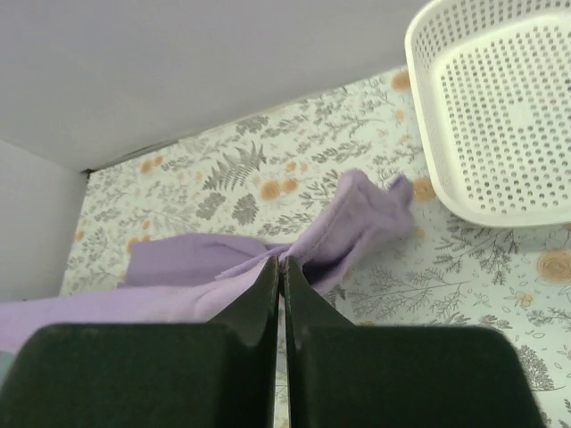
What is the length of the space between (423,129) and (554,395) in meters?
0.321

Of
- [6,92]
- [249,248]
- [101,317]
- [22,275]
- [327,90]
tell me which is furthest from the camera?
[22,275]

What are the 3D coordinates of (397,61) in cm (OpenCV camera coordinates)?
(19.0, -26.6, 59.3)

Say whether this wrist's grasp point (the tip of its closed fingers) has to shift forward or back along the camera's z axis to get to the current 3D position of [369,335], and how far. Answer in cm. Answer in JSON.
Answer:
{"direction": "back", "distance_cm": 11.6}

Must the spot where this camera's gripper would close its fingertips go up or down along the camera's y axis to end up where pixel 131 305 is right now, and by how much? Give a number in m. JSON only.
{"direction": "down", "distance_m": 0.065}

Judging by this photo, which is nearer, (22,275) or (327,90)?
(327,90)

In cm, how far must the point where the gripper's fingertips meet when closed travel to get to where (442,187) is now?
31.7

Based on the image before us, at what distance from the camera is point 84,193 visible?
1017 millimetres

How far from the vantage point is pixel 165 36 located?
1.897ft

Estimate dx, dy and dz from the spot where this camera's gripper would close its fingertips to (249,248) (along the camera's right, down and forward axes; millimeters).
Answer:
(-61, 33, 453)

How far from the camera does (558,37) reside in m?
0.471

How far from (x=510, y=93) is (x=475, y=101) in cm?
4.3

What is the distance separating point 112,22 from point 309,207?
1.431 ft

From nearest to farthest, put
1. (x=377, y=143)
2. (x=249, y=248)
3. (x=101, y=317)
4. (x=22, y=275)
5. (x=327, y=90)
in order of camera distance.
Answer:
(x=101, y=317) < (x=377, y=143) < (x=249, y=248) < (x=327, y=90) < (x=22, y=275)

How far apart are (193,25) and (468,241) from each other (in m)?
0.524

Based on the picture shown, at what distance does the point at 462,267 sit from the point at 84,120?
0.822 metres

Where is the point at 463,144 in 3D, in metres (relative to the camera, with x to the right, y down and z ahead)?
(0.248, -0.102, 0.485)

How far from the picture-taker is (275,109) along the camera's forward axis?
70.2 centimetres

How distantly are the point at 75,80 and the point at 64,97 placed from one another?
0.221 ft

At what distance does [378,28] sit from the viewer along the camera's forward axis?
0.550 metres

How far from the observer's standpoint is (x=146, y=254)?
0.740 m

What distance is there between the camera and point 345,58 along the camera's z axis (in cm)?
60.6

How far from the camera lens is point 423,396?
3.0cm

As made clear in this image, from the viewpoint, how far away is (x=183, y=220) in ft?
2.368

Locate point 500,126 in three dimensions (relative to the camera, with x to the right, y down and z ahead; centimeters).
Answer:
(29.1, -12.5, 47.1)

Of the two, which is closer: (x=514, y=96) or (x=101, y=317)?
(x=101, y=317)
